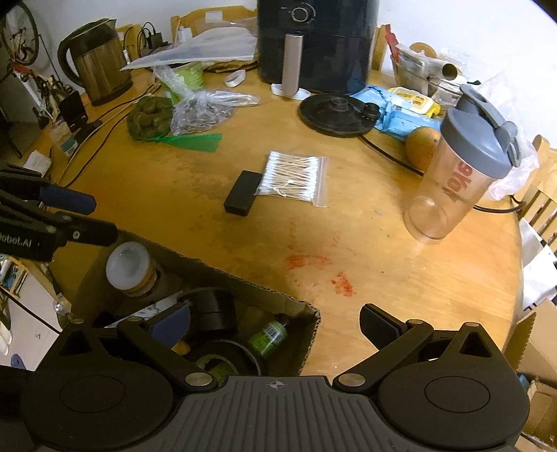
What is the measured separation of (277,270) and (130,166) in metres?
0.339

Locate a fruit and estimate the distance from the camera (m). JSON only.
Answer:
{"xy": [421, 146], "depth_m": 0.339}

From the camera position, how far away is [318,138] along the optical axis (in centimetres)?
42.1

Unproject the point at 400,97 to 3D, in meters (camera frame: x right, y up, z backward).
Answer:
(0.254, 0.285, -0.436)

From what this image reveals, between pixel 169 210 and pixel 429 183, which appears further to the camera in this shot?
pixel 169 210

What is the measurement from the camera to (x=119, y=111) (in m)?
0.550

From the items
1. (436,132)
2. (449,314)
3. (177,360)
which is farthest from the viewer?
(436,132)

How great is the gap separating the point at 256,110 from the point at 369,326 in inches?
18.82

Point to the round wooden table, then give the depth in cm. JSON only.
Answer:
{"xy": [382, 250], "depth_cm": 30.3}

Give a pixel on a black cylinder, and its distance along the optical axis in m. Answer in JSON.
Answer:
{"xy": [212, 309], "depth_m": 0.217}

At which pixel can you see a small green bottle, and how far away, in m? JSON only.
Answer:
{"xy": [268, 335], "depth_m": 0.220}

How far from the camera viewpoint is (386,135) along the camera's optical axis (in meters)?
0.429

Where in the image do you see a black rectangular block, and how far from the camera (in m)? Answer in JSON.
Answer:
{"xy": [242, 197], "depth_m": 0.336}

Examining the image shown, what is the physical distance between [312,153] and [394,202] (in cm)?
15.1

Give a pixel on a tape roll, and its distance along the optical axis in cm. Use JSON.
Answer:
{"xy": [222, 362], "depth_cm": 20.4}

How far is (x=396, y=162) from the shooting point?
37.0 centimetres

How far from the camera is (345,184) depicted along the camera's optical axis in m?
0.361

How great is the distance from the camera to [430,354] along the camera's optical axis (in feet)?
0.240

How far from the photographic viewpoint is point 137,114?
0.445m

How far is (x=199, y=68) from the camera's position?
46.8cm

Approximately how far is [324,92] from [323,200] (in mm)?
304

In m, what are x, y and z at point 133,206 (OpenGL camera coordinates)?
(-0.225, 0.044, -0.357)
